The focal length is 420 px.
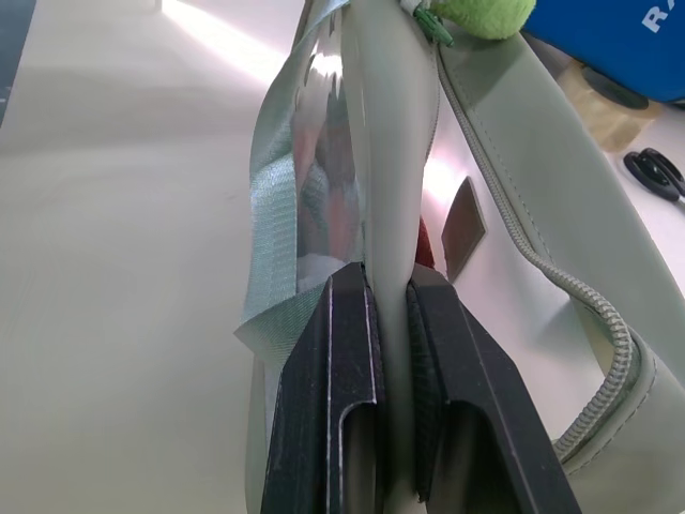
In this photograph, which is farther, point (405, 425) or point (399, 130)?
point (399, 130)

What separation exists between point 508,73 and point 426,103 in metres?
0.05

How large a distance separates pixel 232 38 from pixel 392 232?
37.4 cm

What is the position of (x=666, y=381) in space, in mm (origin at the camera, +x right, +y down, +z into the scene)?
(58, 22, 74)

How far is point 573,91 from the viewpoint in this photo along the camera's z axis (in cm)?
43.4

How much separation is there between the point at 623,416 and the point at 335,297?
0.173 feet

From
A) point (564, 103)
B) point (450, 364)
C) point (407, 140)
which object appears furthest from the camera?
point (564, 103)

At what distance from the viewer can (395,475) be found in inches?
2.61

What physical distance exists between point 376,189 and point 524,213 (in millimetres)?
49

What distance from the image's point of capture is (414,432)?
0.218 ft

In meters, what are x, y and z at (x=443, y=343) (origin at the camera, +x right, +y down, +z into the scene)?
(0.016, 0.013, 0.064)

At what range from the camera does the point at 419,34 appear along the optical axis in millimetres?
116

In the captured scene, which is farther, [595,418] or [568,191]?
[568,191]

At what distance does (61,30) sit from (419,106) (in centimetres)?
36.5

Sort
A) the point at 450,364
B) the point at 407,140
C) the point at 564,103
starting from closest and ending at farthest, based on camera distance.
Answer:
the point at 450,364, the point at 407,140, the point at 564,103

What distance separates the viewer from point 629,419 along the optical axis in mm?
71

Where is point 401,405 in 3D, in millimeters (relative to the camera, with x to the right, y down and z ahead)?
(10, 24, 68)

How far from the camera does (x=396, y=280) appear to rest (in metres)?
0.08

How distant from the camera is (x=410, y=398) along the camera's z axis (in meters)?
0.07

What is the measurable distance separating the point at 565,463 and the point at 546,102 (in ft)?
0.33

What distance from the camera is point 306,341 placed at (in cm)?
6.5

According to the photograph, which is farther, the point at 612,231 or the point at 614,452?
the point at 612,231

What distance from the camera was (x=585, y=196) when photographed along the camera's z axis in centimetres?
11.1
